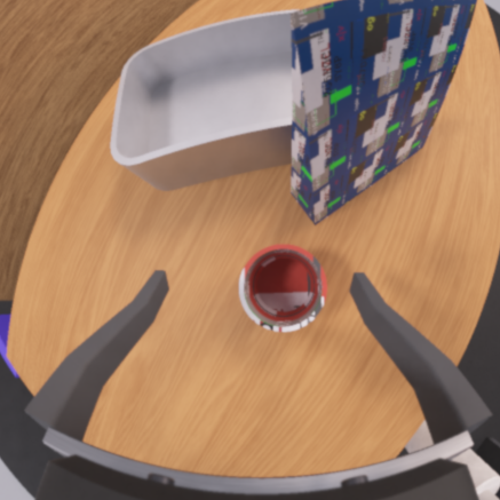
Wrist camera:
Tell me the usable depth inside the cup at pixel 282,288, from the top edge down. roughly 4.9 cm
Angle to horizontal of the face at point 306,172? roughly 90 deg
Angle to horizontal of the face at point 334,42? roughly 78 deg
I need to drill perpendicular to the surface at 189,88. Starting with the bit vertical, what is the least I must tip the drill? roughly 0 deg
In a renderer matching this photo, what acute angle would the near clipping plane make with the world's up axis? roughly 80 deg
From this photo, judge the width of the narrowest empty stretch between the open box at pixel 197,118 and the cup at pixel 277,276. roughly 7.6 cm
